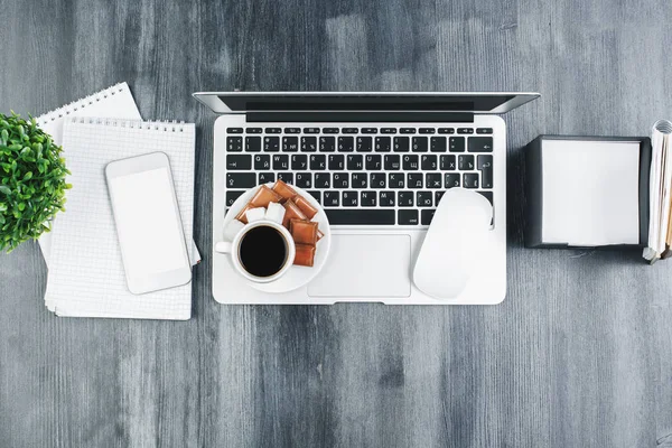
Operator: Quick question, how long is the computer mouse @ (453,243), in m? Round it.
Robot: about 0.11 m
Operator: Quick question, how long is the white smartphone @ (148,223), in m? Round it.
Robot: about 0.14 m
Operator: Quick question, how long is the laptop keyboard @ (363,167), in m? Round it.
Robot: about 0.27 m
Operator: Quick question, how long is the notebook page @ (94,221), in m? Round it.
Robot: about 0.20 m
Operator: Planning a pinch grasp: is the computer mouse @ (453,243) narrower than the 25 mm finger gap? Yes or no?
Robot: no
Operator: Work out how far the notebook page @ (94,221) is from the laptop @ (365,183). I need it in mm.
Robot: about 280 mm
